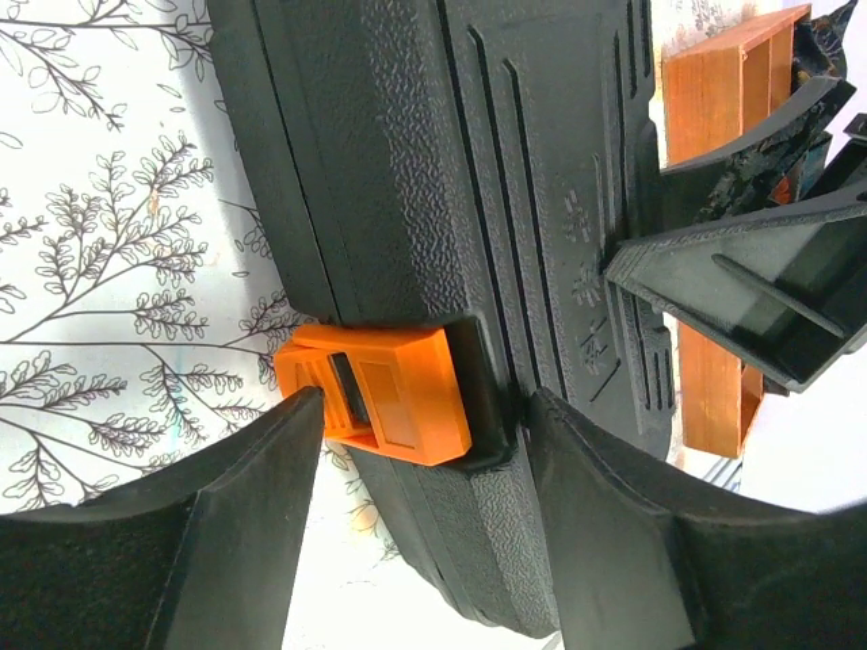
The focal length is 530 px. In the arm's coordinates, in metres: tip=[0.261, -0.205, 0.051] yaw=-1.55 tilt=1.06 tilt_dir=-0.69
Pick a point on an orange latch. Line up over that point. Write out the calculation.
Orange latch: at (404, 371)
Spot straight below the gripper: (423, 397)
Offset right in the image ~ -0.020 m
Offset up in the image ~ 0.013 m
Image right, in the arm's axes = (cos(yaw), sin(yaw)) = (cos(-1.55), sin(-1.55)) = (0.021, -1.000)
Image up, in the arm's axes = (-sin(yaw), cos(yaw)) = (1.000, 0.021)
Move = offset right * image right + offset up * image up = -0.020 * (0.021, -1.000) + 0.013 * (1.000, 0.021) = (0.013, 0.020) m
New position = tip + move = (0.261, -0.205) + (0.013, 0.020) = (0.274, -0.185) m
Distance to move = sqrt(0.013**2 + 0.020**2) = 0.024 m
Lined up before the move (within 0.02 m)? 0.024 >= 0.02, so no
